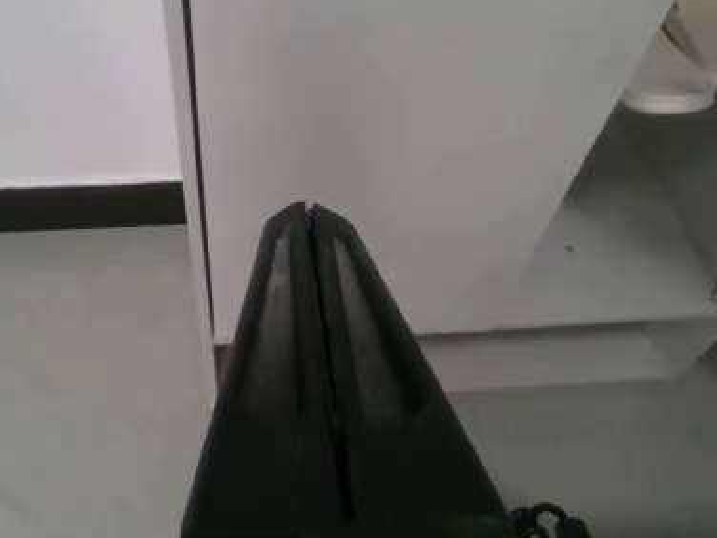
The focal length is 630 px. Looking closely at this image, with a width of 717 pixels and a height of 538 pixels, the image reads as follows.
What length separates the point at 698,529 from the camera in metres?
0.54

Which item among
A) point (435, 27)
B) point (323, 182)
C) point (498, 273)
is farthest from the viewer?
point (498, 273)

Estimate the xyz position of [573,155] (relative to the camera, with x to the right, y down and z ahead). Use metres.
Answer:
(0.106, -0.058, 0.335)

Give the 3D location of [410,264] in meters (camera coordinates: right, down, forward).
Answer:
(0.030, -0.003, 0.384)

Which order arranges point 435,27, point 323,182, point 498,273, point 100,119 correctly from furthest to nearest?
point 100,119 → point 498,273 → point 323,182 → point 435,27

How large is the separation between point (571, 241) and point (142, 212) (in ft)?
1.25

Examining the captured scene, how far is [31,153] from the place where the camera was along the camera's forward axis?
1.709 feet

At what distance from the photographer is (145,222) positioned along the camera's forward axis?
23.37 inches

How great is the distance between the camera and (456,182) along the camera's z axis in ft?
1.10

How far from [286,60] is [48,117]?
0.34 meters

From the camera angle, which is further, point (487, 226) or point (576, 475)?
point (576, 475)

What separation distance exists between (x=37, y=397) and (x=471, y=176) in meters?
0.40

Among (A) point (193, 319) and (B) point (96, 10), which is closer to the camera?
(B) point (96, 10)

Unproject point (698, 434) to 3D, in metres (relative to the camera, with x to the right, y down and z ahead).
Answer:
(0.283, 0.139, 0.582)

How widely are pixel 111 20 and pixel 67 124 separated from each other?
110mm

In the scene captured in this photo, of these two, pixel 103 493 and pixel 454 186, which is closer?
pixel 454 186

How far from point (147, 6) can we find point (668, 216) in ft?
1.46

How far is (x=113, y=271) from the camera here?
22.43 inches

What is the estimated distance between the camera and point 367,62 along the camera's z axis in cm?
26.8

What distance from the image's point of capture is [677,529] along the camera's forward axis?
53.3 centimetres

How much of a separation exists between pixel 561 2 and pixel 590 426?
40.4 centimetres

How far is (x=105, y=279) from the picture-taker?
564mm

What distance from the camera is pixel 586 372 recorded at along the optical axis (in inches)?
23.34
